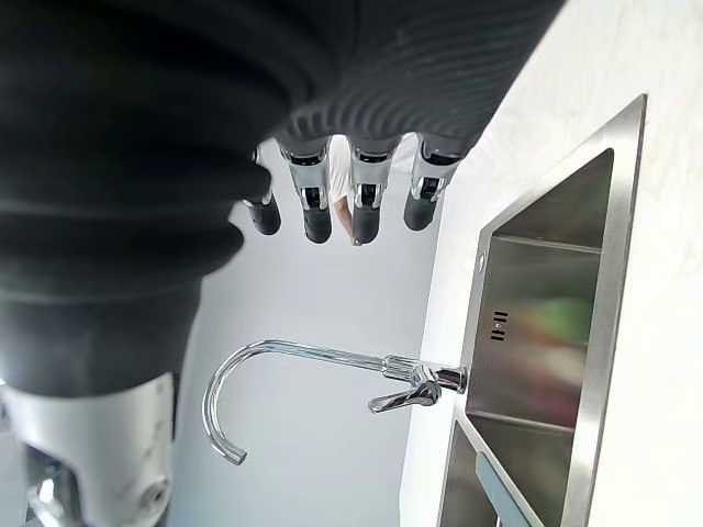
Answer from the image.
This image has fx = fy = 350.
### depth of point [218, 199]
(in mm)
Point [218, 199] sits about 60 mm away.

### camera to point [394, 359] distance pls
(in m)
I'd estimate 0.557 m.

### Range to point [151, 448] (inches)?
It's about 2.7 in away.

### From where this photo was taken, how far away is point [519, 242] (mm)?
500 mm, roughly.

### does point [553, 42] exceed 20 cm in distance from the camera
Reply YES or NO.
YES.

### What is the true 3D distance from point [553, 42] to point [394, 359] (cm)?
About 47.8 cm, straight-line.

